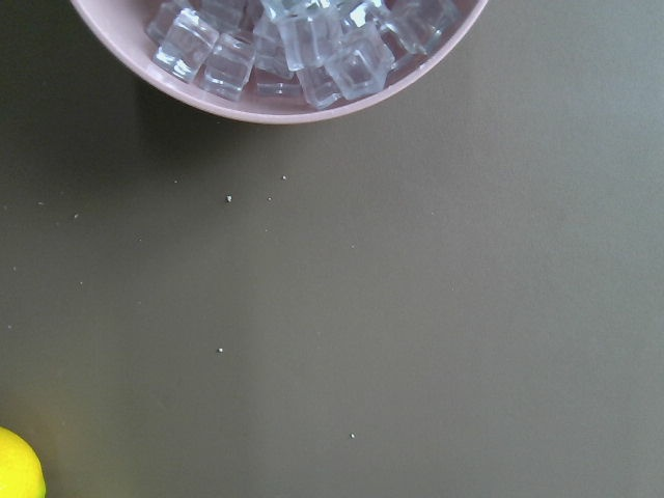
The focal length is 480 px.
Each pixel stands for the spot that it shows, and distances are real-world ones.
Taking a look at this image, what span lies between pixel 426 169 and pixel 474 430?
179 millimetres

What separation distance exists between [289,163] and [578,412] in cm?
25.5

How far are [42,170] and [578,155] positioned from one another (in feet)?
1.12

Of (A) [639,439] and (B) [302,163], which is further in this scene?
(A) [639,439]

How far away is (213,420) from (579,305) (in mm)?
256

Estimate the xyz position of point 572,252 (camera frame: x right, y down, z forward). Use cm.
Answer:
(15.5, 0.3, 31.1)

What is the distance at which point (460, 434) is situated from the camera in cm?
32.7

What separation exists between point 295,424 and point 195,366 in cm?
7.8

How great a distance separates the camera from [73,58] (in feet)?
0.97

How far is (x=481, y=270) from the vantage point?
31.2cm

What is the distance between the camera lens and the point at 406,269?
1.025 feet

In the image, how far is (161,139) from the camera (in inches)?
11.91

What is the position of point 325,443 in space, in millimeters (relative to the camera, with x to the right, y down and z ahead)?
(-6, 134, 328)

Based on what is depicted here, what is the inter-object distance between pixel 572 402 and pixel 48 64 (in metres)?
0.40

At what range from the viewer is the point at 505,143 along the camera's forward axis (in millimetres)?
302

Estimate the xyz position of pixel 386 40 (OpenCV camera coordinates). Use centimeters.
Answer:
(2.5, -9.5, 22.2)

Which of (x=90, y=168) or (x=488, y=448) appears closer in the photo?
(x=90, y=168)

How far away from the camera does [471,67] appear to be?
0.30m

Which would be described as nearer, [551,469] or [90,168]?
[90,168]

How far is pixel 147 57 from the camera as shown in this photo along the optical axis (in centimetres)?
22.2

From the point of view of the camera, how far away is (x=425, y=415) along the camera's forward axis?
1.067 feet
